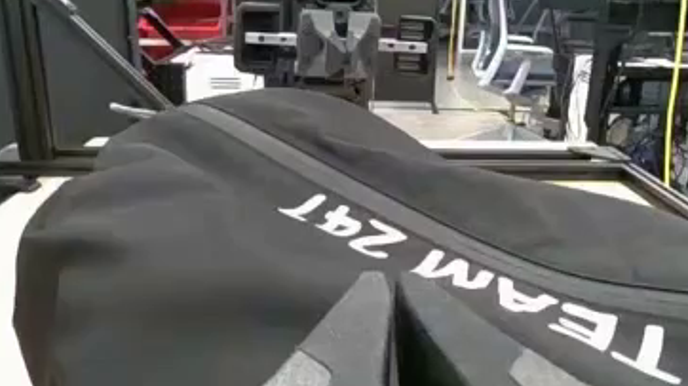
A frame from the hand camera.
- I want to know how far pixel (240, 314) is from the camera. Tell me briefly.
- Along the camera's viewing axis, pixel (240, 314) is 27.0 centimetres out.
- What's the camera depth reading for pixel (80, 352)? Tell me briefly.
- In camera coordinates, pixel (80, 352) has a depth of 26.9 centimetres.
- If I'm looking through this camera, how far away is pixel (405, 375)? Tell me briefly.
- The distance from the camera to pixel (405, 375) is 9.1 centimetres.
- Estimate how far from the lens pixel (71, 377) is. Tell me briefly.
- From where the picture was taken, pixel (71, 377) is about 26.6 centimetres away.
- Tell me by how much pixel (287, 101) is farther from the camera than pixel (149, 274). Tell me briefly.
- From the viewpoint, pixel (287, 101) is farther than pixel (149, 274) by approximately 14.5 centimetres.
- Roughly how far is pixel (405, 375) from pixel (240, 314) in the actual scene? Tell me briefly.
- In the real scene, pixel (405, 375) and pixel (240, 314) are separated by 18.9 centimetres, point to point.
